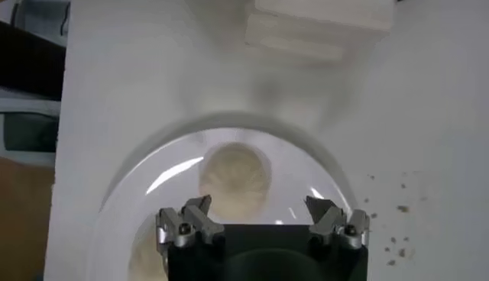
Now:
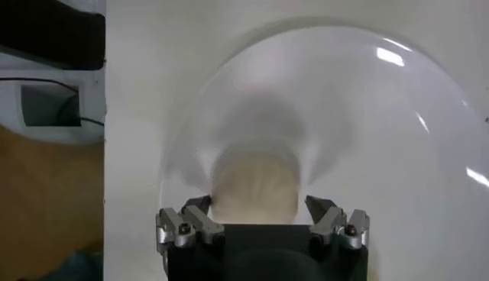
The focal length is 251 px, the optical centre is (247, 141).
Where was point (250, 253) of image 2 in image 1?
on the gripper
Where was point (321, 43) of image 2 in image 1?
[232, 137]
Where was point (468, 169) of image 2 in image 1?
hidden
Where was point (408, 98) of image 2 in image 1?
[306, 184]
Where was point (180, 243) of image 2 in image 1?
on the gripper
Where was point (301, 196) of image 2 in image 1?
hidden
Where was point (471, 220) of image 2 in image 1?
out of view
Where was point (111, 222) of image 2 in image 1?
out of view
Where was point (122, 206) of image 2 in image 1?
[63, 268]
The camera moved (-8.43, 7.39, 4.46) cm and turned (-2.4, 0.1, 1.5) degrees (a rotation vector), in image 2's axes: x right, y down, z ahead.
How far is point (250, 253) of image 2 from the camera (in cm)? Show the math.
Match in image 1: it moves with the camera, so can't triangulate
Depth ≈ 13.7 cm
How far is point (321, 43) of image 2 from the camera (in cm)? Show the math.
Match in image 1: (232, 137)
Lens distortion: small
Without the rotation = (232, 137) rotated by (2.4, -0.1, -1.5) degrees = (231, 127)
Parallax in x = 231 − 321 = -90 px
Pixels from centre = 231 − 247 = -16 px
Depth = (focal length × move right − pixels from centre × move ahead) ÷ parallax = (251 × (-8.43) − (-16) × 4.46) ÷ (-90) = (-2115.93 − (-71.36)) ÷ (-90) = -2044.57 ÷ (-90) = 22.7 cm
